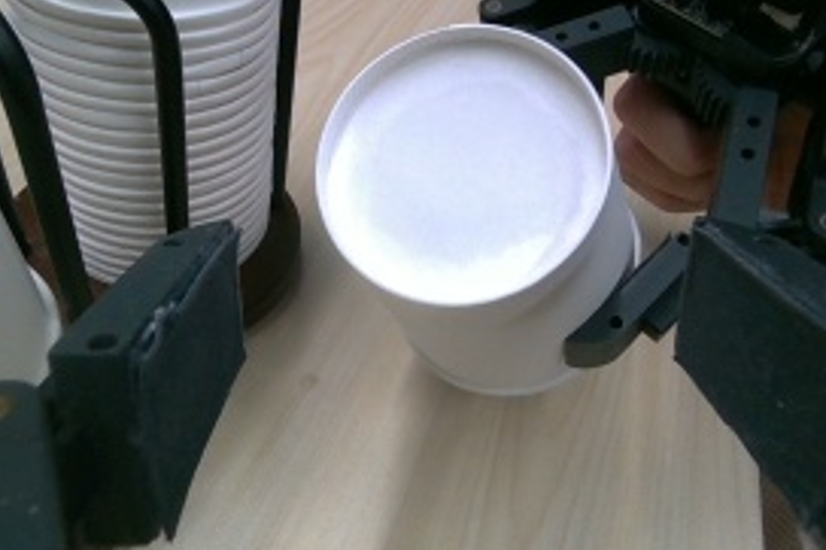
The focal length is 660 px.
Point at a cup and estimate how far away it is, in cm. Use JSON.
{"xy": [469, 199], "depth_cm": 12.0}
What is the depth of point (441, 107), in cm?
12.6
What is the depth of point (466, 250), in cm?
11.7
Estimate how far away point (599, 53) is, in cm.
19.2
